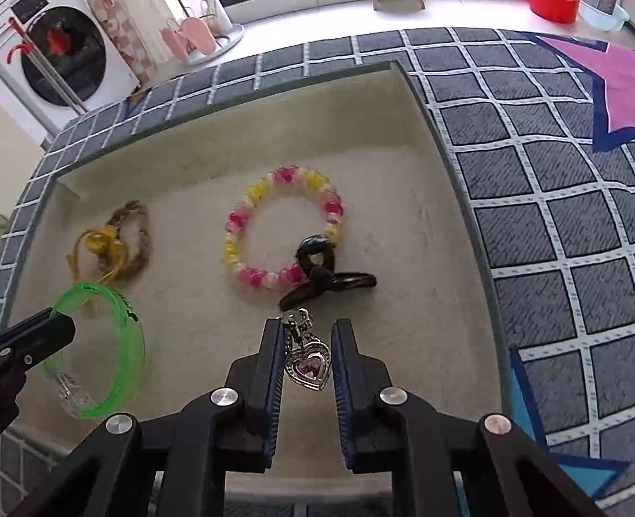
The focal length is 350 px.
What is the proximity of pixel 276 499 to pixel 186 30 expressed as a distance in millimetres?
1762

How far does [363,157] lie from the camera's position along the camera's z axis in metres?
0.189

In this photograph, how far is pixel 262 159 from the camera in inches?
8.15

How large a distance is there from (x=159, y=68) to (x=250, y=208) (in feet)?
6.214

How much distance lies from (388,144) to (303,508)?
7.49 inches

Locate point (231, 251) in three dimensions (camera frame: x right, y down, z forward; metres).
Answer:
(-0.044, -0.004, 0.174)

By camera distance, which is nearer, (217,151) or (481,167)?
(481,167)

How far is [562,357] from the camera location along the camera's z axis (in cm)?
11.8

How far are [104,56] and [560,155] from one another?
1.822m

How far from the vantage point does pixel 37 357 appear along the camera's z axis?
0.133 m

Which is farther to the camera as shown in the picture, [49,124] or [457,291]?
[49,124]

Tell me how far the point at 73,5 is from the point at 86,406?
1757 mm

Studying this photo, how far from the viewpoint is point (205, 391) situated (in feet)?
0.488

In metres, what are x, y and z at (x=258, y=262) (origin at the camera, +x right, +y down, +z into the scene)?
(-0.030, 0.002, 0.173)

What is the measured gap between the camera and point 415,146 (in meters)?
0.179

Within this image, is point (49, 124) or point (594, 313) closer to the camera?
point (594, 313)

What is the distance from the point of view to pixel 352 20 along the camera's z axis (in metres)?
1.316

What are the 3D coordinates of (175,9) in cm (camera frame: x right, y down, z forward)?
(-72.3, -127.9, 133.2)

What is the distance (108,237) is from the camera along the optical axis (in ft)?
0.646

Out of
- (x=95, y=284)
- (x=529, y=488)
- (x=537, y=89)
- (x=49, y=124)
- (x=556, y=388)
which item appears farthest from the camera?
(x=49, y=124)

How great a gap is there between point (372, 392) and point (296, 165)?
0.148 m

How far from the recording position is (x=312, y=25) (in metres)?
1.370

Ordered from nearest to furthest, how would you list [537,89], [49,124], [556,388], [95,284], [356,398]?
[356,398]
[556,388]
[95,284]
[537,89]
[49,124]
